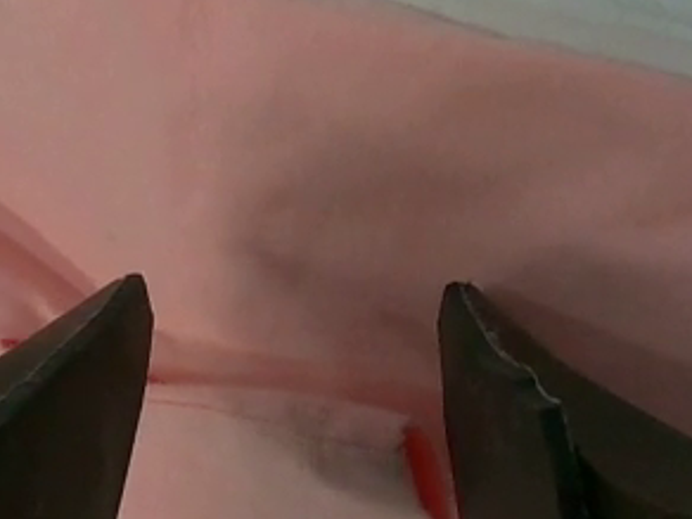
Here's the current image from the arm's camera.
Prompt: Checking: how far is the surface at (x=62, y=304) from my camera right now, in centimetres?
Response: Looks like 21.0 cm.

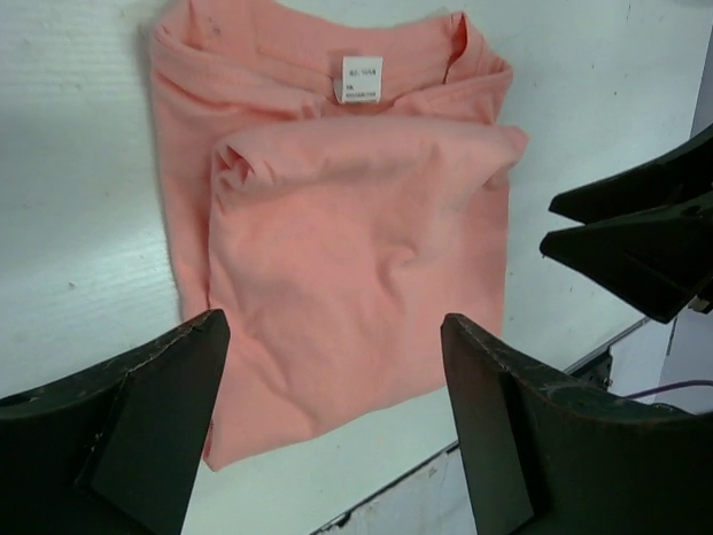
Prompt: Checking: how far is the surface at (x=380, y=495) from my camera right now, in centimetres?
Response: Looks like 38.4 cm.

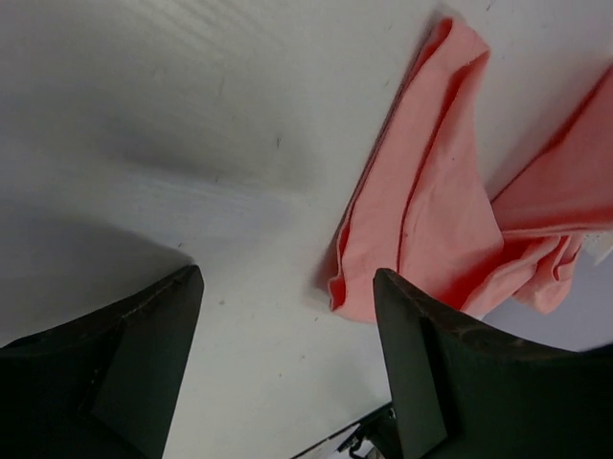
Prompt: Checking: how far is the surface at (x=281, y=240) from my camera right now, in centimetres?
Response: Looks like 17.6 cm.

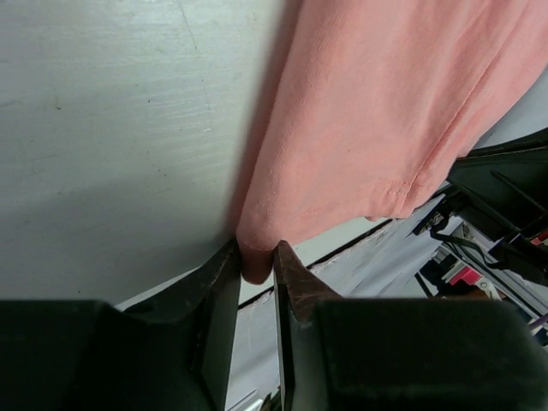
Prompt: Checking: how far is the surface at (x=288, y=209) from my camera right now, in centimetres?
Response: Looks like 13.5 cm.

